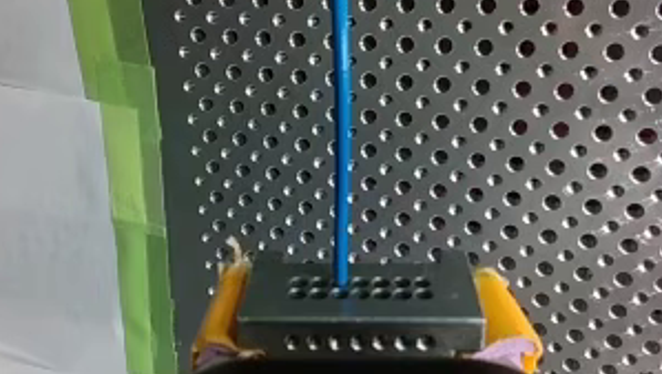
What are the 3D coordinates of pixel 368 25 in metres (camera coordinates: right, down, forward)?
(0.020, -0.084, 0.347)

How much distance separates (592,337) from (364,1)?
0.738ft

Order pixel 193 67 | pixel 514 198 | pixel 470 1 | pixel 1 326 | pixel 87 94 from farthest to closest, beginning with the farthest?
pixel 1 326, pixel 87 94, pixel 193 67, pixel 514 198, pixel 470 1

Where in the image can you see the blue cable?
[339, 76]

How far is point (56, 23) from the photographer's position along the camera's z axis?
0.410 metres

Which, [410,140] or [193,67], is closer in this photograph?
[410,140]

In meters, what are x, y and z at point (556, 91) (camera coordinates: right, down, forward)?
(0.112, -0.047, 0.329)

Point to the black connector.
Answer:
(359, 302)

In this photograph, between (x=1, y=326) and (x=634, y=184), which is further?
(x=1, y=326)

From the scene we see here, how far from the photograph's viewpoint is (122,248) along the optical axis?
1.521 ft

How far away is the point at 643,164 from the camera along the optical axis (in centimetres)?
32.8

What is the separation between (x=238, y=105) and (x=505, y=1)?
0.162 meters

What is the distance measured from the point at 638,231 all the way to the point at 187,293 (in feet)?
0.944

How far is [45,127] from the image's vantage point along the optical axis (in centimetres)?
44.7

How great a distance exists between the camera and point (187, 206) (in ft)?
1.413

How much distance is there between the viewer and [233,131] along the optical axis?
15.64 inches

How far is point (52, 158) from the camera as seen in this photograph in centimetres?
45.7

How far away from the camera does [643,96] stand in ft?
1.038

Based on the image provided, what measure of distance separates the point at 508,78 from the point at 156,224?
0.806ft
